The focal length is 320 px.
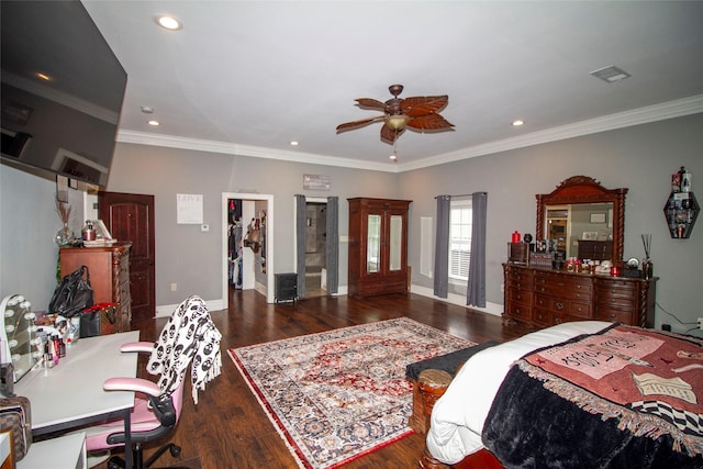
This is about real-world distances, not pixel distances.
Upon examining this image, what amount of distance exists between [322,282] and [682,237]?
234 inches

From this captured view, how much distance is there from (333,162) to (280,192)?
129 cm

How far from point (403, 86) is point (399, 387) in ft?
9.31

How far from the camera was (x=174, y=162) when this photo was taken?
509cm

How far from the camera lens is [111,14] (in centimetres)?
203

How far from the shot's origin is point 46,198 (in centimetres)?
258

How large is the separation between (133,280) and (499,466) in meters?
5.03

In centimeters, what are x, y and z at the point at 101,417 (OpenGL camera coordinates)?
(-110, -81, -142)

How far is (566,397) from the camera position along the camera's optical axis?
1.43 metres

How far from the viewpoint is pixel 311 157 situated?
247 inches

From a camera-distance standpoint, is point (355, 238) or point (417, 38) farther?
point (355, 238)

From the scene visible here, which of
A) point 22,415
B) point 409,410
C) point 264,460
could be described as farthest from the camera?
point 409,410

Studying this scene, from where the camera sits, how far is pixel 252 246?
6.92m

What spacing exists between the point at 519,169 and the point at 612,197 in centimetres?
134

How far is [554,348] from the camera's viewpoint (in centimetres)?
185

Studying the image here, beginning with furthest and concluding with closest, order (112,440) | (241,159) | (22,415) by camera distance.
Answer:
(241,159) > (112,440) > (22,415)

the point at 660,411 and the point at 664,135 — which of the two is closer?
the point at 660,411

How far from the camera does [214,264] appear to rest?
547cm

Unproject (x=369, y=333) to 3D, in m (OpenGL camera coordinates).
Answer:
(0.25, -1.36, -4.42)

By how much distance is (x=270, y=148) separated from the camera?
5758 millimetres

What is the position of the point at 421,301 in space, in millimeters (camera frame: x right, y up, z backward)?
(1371, -1317, -6305)

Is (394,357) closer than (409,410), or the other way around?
(409,410)

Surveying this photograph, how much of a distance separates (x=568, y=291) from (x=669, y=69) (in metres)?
2.59
